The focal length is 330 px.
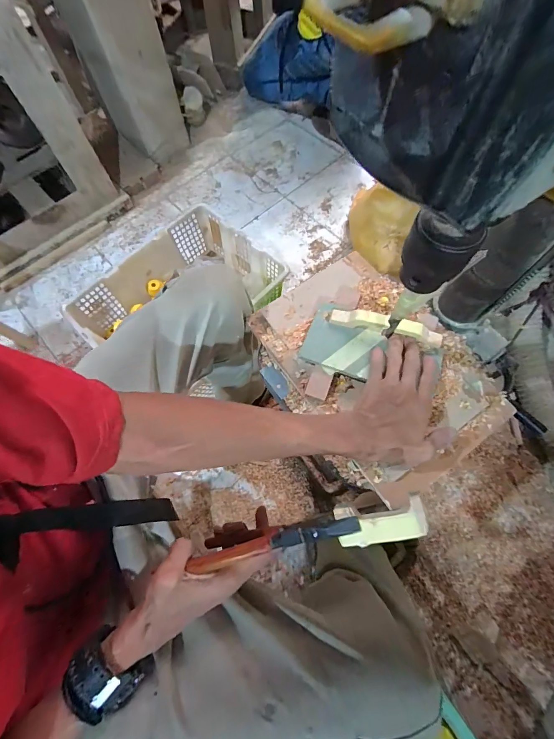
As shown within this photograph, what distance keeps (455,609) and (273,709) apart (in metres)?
0.621

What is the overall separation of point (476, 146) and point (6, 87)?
3.864ft

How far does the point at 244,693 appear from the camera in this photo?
28.4 centimetres

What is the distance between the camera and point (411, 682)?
28.6 cm

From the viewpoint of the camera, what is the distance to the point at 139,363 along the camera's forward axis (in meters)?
0.401

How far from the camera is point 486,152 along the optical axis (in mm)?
106

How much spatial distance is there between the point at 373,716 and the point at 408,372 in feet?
1.036

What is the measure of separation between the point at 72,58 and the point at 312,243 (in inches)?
46.51

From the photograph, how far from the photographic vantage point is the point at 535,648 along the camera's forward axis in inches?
27.21

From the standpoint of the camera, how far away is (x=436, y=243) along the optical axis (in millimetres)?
227

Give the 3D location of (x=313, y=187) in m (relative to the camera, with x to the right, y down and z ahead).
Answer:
(0.128, -0.639, 1.172)

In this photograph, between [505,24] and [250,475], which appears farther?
[250,475]

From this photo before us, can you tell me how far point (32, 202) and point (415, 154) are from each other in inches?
52.94

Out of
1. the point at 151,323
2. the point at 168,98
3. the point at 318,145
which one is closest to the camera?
the point at 151,323

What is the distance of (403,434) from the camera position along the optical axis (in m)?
0.346

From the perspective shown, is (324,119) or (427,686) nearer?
(427,686)

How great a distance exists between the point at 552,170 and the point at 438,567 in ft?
2.695

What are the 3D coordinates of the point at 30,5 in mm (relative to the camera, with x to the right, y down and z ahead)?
(-803, -1186, 1089)

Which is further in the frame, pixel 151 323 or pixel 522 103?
pixel 151 323

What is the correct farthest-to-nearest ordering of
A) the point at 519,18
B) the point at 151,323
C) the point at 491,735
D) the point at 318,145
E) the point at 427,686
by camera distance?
the point at 318,145 > the point at 491,735 > the point at 151,323 > the point at 427,686 > the point at 519,18

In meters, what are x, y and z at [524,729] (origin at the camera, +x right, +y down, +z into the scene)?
(0.469, 0.681, 0.632)

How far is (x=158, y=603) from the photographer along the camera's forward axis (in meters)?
0.286

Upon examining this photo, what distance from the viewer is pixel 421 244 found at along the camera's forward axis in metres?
0.243
